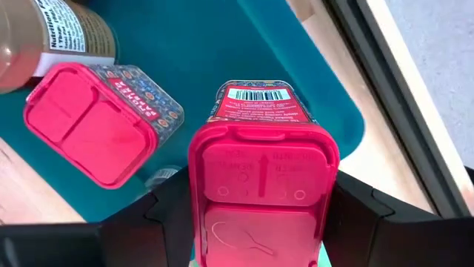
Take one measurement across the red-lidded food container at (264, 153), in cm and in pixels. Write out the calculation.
True span ≈ 4.6 cm
Edge pixels: (190, 173), (335, 173)
Span in pixels = 335 − 190 = 145 px
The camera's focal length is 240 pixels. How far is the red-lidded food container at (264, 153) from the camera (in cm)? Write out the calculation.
Depth = focal length × true span ÷ span in pixels = 240 × 4.6 ÷ 145 = 7.6 cm
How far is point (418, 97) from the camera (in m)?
0.20
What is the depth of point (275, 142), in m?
0.07
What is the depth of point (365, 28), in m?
0.19
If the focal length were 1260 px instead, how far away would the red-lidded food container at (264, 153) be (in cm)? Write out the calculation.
Depth = focal length × true span ÷ span in pixels = 1260 × 4.6 ÷ 145 = 40.0 cm
